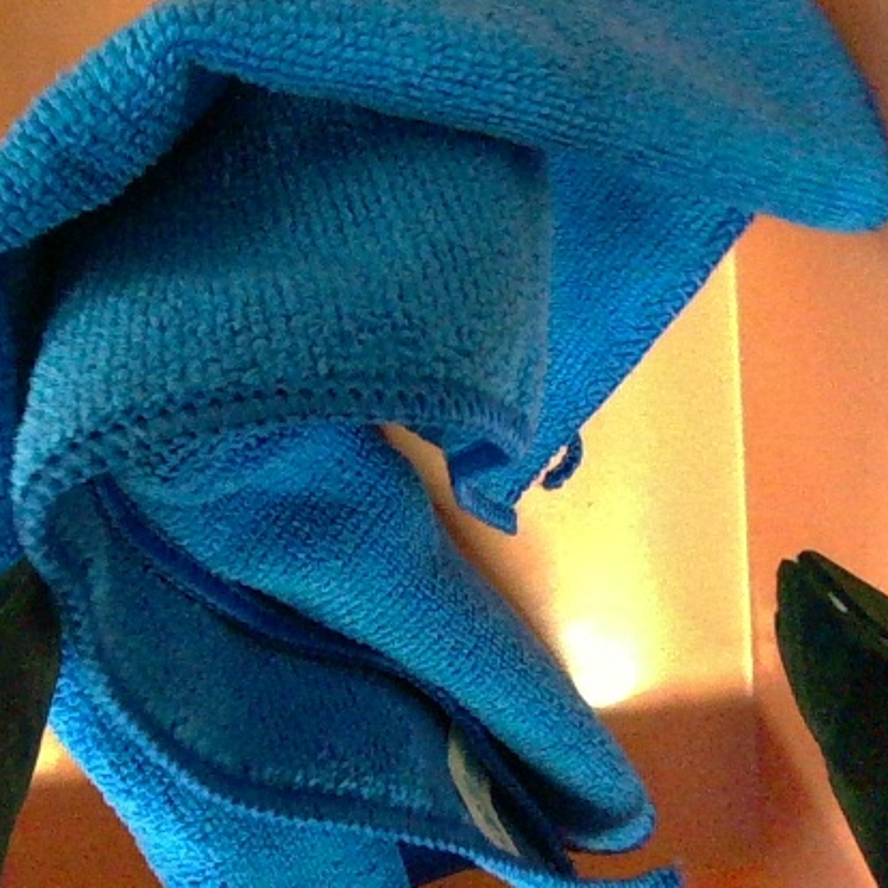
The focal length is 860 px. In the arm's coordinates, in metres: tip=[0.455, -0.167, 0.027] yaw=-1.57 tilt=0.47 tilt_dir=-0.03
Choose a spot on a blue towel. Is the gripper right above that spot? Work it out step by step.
Blue towel: at (359, 352)
Where the gripper would land: (368, 484)
Offset right in the image ≈ -0.006 m
Offset up in the image ≈ 0.026 m
Image right, in the arm's axes = (cos(yaw), sin(yaw)) = (cos(-1.57), sin(-1.57)) = (0.001, -1.000)
Image up, in the arm's axes = (-sin(yaw), cos(yaw)) = (1.000, 0.001)
Move = offset right · image right + offset up · image up = -0.006 · (0.001, -1.000) + 0.026 · (1.000, 0.001) = (0.026, 0.006) m
Target = tip + move = (0.455, -0.167) + (0.026, 0.006) = (0.481, -0.161) m
Distance to move = √(0.026² + 0.006²) = 0.027 m
Lined up (within 0.02 m)? 0.027 ≥ 0.02, so no
